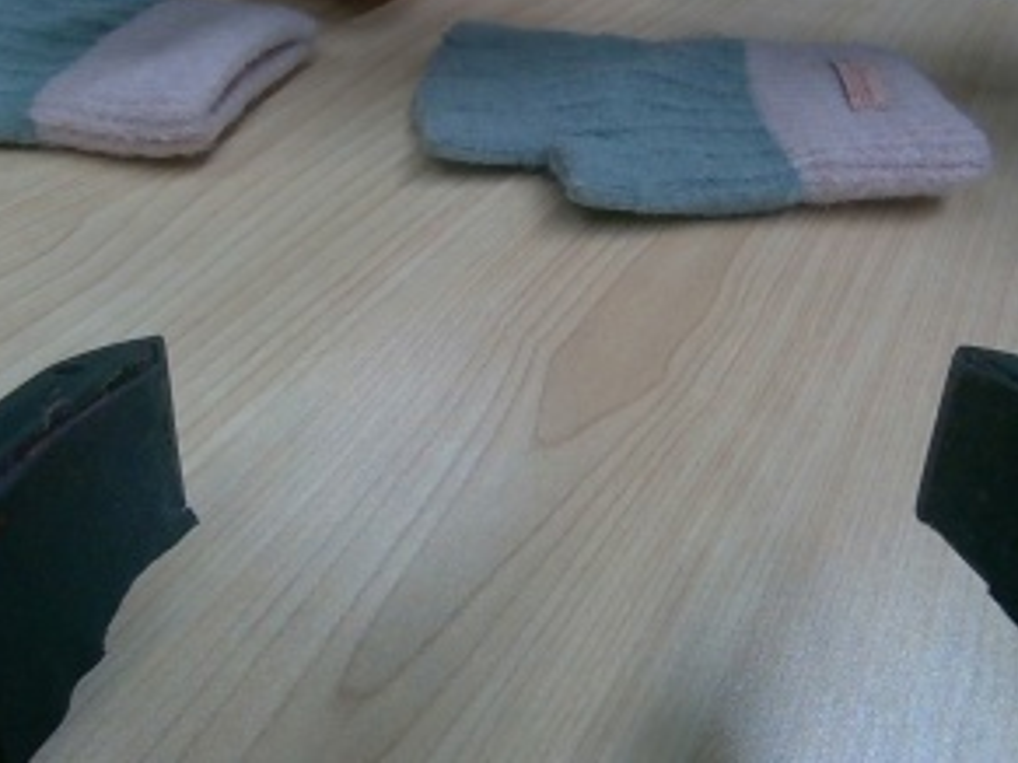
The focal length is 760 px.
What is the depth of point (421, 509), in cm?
13.9
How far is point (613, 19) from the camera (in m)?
0.295
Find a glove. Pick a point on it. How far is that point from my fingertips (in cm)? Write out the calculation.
Where the fingertips would meet: pixel (544, 394), depth ≈ 11.4 cm
Glove: pixel (708, 124), depth ≈ 22.1 cm
Forward = object depth - fingertip depth = 22.1 - 11.4 = 10.7 cm
Right of the fingertips ≈ 5.7 cm
Down from the fingertips ≈ -7.1 cm
Straight-line distance = √(forward² + right² + down²) = √(10.7² + 5.7² + (-7.1)²) = 14.0 cm
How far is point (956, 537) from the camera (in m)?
0.086
